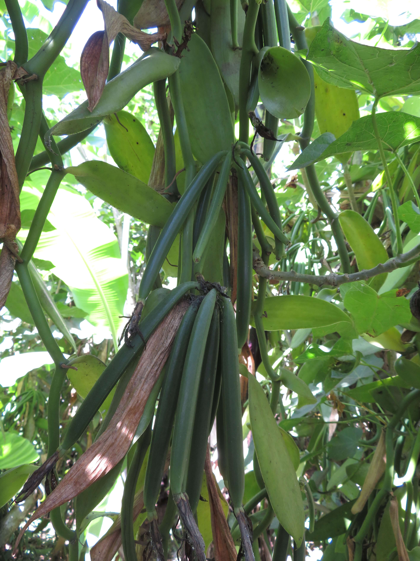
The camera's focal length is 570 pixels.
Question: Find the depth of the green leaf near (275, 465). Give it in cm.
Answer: It's roughly 45.0cm from the lens.

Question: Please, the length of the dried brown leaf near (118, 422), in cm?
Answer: Around 19.3cm long.

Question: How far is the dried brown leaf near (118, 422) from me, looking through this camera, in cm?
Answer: It's about 37.0cm away.

